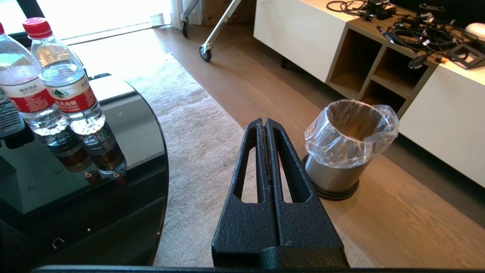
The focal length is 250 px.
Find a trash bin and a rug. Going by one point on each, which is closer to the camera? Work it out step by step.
Trash bin: pixel (332, 161), depth: about 70.0 cm
Rug: pixel (202, 132), depth: about 112.5 cm
Comparison: 70.0 < 112.5
Closer: trash bin
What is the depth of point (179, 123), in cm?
115.0
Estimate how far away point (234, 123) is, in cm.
117.8
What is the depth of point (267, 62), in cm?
158.7
